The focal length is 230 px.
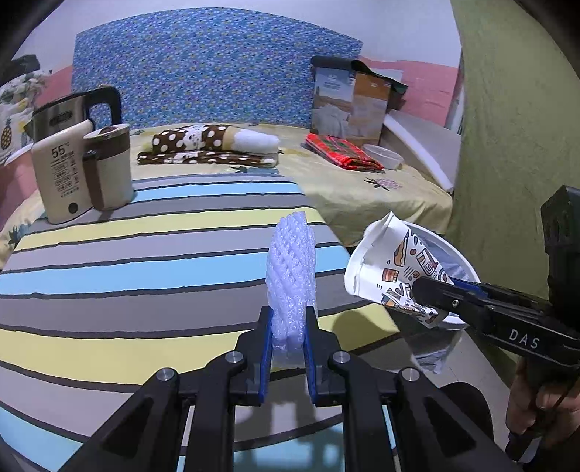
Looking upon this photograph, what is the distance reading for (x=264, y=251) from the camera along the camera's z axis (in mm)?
282

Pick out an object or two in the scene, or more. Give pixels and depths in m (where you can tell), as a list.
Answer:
- cardboard box [350, 106]: 1.079 m
- white trash bin [461, 265]: 0.348 m
- striped table [144, 261]: 0.230 m
- bed [365, 187]: 0.759 m
- white foam fruit net [291, 268]
- beige mug [107, 169]: 0.257 m

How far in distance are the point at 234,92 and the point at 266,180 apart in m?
1.106

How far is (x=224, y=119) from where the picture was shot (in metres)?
1.270

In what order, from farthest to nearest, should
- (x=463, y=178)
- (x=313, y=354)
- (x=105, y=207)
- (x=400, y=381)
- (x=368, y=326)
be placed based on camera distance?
1. (x=463, y=178)
2. (x=105, y=207)
3. (x=368, y=326)
4. (x=313, y=354)
5. (x=400, y=381)

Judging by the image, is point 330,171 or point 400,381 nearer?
point 400,381

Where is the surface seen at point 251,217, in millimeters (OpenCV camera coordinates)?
(-58, -29, 340)

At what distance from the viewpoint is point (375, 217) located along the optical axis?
2.427 feet

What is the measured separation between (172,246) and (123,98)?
1357 millimetres

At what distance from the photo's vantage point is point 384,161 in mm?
1086

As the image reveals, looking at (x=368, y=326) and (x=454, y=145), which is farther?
(x=454, y=145)

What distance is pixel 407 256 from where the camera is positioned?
0.150 metres

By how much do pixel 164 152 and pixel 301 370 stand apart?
30.67 inches

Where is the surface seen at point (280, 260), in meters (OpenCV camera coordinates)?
(-0.006, 0.015, 0.145)

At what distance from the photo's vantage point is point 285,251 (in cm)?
14.9

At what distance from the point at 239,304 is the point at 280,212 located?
0.190m

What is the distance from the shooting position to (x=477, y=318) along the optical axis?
0.305ft

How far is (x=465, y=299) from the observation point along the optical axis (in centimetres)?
10.9
